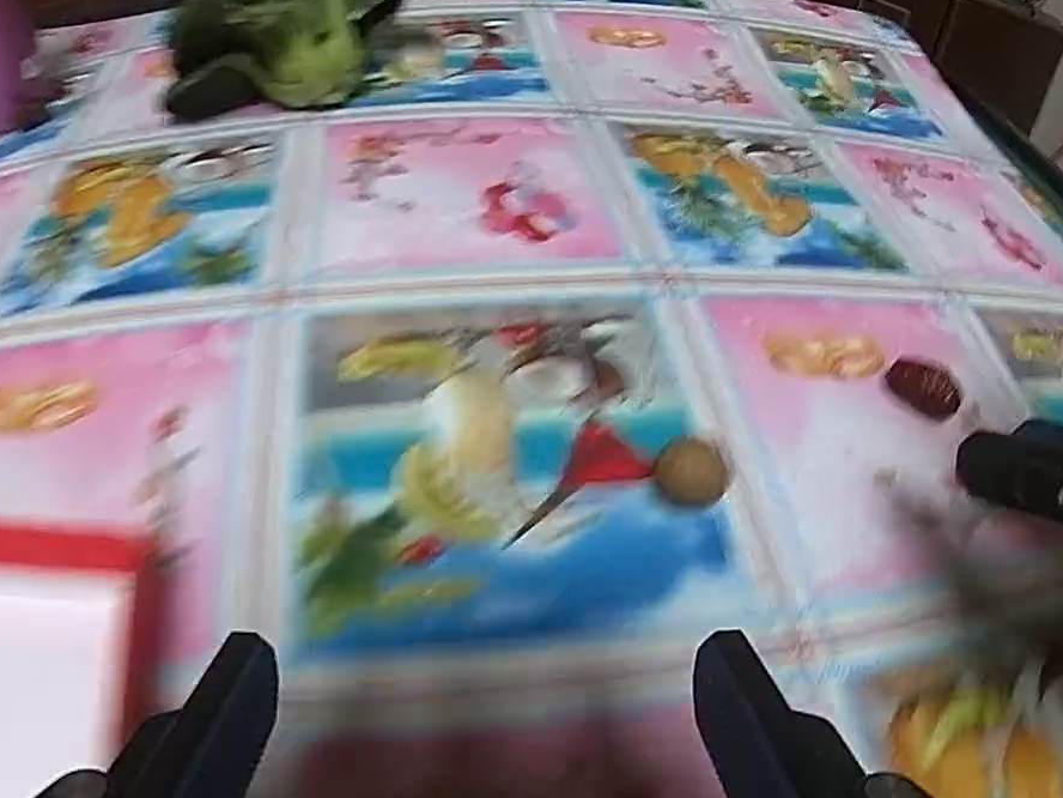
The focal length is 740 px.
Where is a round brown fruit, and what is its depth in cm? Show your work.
Pixel: (694, 470)
Edge pixels: (664, 447), (717, 500)
Apparent span = √((717 - 664)² + (500 - 447)²) = 75 px
Physical span ≈ 2.1 cm
Depth = focal length · physical span / apparent span = 740 · 2.1 / 75 = 20.7 cm
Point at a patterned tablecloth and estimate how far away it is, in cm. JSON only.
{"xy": [491, 230], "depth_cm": 28.3}
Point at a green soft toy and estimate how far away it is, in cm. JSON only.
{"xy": [299, 26], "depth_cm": 30.6}
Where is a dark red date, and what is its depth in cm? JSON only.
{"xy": [924, 392], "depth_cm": 22.8}
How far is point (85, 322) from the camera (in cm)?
24.6
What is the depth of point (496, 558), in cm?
19.5
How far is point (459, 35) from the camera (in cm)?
41.0
